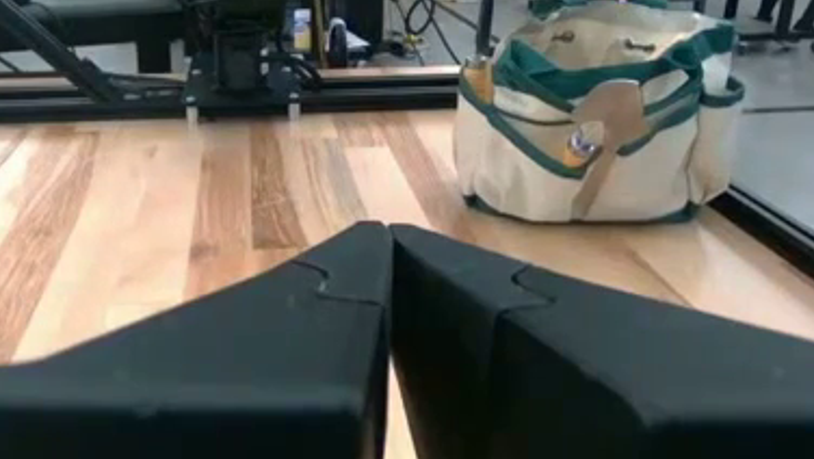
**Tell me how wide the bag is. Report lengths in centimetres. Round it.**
20 centimeters

